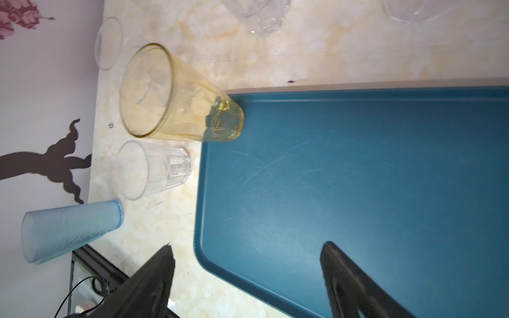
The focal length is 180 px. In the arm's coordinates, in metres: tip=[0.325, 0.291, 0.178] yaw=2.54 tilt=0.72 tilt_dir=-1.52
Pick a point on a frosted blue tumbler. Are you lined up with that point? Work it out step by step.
Frosted blue tumbler: at (57, 230)
Where the gripper would land if lowered straight down: (305, 205)
Gap right in the picture ≈ -0.413 m
Gap up in the picture ≈ -0.063 m
Picture right, in the arm's axes = (cos(yaw), sin(yaw)) = (cos(2.54), sin(2.54)) = (-0.824, 0.566)
Picture up, in the arm's axes = (-sin(yaw), cos(yaw)) = (-0.566, -0.824)
Move = gap right × picture right + gap up × picture up = -0.413 × (-0.824, 0.566) + (-0.063) × (-0.566, -0.824) = (0.376, -0.182) m
Target = tip + move = (0.325, 0.291) + (0.376, -0.182) = (0.701, 0.109) m
Distance to move = √(0.376² + (-0.182)²) = 0.418 m
Lined up (within 0.02 m)? 0.418 ≥ 0.02, so no
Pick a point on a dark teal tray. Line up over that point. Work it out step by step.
Dark teal tray: at (377, 171)
Where the gripper would land if lowered straight down: (305, 205)
Gap right in the picture ≈ 0.080 m
Gap up in the picture ≈ 0.043 m
Picture right, in the arm's axes = (cos(yaw), sin(yaw)) = (cos(2.54), sin(2.54)) = (-0.824, 0.566)
Picture up, in the arm's axes = (-sin(yaw), cos(yaw)) = (-0.566, -0.824)
Move = gap right × picture right + gap up × picture up = 0.080 × (-0.824, 0.566) + 0.043 × (-0.566, -0.824) = (-0.090, 0.010) m
Target = tip + move = (0.325, 0.291) + (-0.090, 0.010) = (0.235, 0.301) m
Distance to move = √((-0.090)² + 0.010²) = 0.091 m
Already lined up (within 0.02 m)? 0.091 ≥ 0.02, so no
